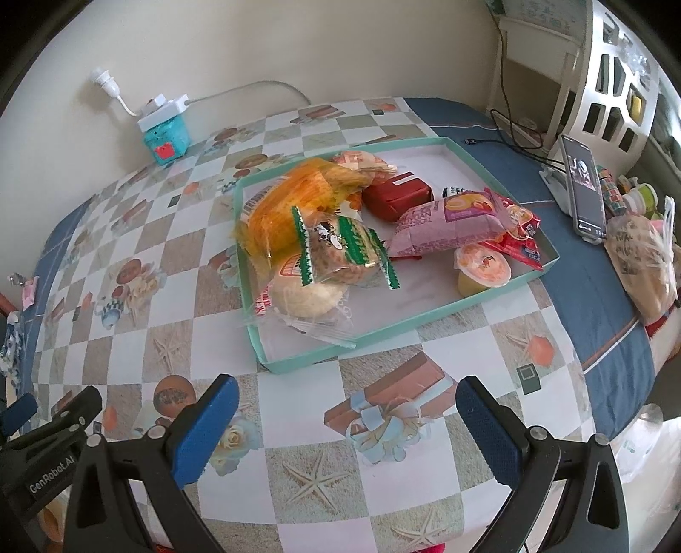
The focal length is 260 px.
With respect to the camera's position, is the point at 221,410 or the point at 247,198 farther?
the point at 247,198

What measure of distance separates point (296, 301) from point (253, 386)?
0.08 metres

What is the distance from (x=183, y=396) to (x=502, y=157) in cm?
52.7

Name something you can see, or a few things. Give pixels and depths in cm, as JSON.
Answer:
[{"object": "jelly cup", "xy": [483, 265], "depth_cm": 18.1}, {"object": "red box", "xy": [398, 196], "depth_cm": 23.1}, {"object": "teal tray", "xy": [384, 331], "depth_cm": 17.7}, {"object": "pink packet", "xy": [451, 222], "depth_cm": 17.5}, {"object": "orange bag", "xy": [285, 204], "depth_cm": 17.5}]

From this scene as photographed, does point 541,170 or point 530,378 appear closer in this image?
point 530,378

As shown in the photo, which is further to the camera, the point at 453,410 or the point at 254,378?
the point at 254,378

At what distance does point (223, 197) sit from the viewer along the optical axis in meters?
0.30

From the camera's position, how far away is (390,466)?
15.0 centimetres

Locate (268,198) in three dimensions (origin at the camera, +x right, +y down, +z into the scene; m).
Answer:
(-0.055, -0.073, 0.174)

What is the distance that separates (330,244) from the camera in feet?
0.54

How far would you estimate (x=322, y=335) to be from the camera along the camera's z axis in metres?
0.17

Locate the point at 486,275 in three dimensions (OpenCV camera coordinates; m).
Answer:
(0.106, -0.019, 0.176)

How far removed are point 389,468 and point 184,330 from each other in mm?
211

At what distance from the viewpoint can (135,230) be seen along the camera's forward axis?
0.30 m

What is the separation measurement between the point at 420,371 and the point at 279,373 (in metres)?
0.11

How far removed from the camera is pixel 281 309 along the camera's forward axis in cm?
17.0

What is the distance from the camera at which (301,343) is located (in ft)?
0.66

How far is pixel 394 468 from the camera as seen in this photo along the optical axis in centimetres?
14.9
